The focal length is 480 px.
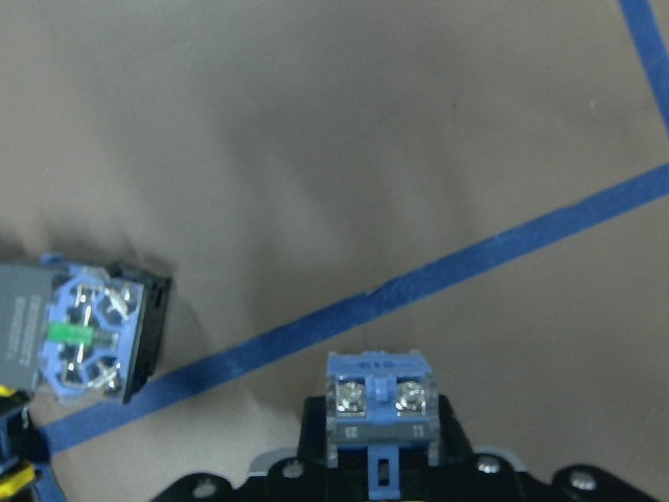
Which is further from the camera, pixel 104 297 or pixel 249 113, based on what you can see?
pixel 249 113

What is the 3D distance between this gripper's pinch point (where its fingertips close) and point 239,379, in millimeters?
47

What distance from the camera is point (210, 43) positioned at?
157 mm

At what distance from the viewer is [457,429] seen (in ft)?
0.414

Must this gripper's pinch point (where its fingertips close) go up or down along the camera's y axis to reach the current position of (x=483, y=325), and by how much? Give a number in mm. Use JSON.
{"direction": "up", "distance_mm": 32}

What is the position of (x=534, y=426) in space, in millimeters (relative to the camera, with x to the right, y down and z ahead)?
(69, 60, 169)

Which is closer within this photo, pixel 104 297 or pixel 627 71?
pixel 104 297

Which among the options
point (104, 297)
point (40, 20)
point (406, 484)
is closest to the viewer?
point (406, 484)

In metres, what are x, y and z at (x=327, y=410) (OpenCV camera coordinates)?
(-0.003, 0.042, 0.128)

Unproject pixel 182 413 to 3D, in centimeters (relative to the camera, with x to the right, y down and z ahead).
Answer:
(-5.1, 5.3, 16.1)

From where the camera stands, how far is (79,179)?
156 millimetres

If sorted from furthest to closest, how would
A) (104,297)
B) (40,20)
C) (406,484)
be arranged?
(40,20) > (104,297) > (406,484)

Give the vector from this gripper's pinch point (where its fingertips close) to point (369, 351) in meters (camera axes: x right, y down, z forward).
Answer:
(-0.002, -0.024, 0.004)

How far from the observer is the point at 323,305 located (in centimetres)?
16.3

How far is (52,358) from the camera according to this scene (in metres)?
0.128

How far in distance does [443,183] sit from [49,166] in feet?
0.422

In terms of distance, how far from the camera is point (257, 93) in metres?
0.159

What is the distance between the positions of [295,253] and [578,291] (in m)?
0.099

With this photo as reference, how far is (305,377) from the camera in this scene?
16.3 cm

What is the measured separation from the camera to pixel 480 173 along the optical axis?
16.5 cm

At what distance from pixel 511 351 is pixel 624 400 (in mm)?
45

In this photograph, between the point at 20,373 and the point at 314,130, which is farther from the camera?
the point at 314,130

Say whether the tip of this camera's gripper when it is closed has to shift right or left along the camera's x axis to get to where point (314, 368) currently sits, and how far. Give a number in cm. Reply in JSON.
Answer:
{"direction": "left", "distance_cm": 2.0}

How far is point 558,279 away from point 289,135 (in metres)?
0.105

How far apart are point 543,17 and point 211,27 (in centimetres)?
11.1

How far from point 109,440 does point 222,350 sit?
47mm

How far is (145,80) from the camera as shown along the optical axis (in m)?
0.156
